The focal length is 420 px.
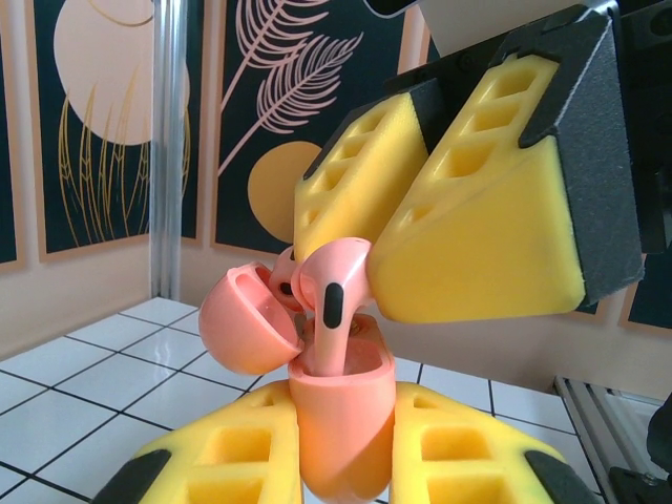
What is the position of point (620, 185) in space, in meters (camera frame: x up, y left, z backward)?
(0.014, -0.059, -0.084)

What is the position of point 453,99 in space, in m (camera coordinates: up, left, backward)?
(0.048, -0.037, -0.129)

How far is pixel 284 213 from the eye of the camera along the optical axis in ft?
2.450

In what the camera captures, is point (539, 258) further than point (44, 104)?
No

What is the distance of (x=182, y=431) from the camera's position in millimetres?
67

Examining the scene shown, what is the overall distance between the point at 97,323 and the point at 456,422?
69.7 cm

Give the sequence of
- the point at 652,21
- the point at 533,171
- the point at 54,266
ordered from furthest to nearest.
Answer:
the point at 54,266, the point at 652,21, the point at 533,171

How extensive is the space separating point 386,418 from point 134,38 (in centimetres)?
79.3

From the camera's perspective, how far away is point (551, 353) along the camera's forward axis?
0.650 metres

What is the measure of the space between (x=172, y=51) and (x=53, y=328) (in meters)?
0.501

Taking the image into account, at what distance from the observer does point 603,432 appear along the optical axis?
51.9 cm

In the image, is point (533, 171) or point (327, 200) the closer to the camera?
point (533, 171)

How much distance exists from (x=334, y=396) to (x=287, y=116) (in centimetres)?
69.7

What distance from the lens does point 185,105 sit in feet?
2.498

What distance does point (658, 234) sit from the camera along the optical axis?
0.110 meters

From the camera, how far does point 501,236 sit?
0.073 meters

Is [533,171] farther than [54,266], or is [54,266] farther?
[54,266]

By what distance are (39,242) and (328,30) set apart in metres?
0.539

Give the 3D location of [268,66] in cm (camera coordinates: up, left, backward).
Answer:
(32.0, 11.2, -70.4)

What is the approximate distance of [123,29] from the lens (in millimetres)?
656

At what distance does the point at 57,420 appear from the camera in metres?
0.426

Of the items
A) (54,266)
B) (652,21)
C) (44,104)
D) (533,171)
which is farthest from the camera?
(54,266)

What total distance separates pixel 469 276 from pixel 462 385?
0.569 m
